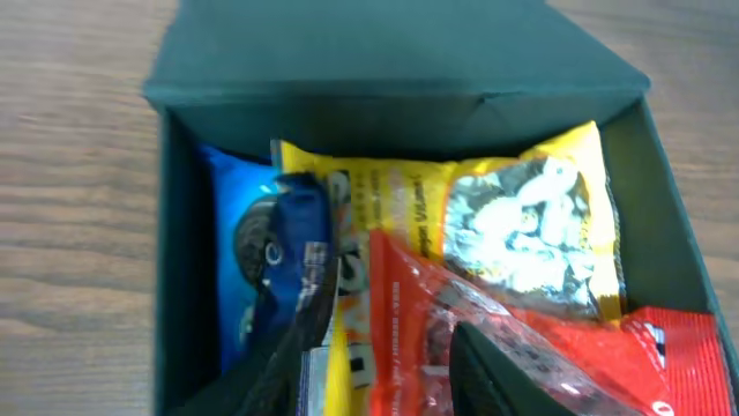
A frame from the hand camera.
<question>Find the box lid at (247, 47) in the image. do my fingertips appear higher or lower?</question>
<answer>lower</answer>
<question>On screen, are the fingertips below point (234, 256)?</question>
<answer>yes</answer>
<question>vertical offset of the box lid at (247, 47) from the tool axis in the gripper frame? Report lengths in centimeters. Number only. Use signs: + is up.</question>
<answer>6.4</answer>
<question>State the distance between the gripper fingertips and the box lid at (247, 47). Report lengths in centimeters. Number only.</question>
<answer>11.8</answer>
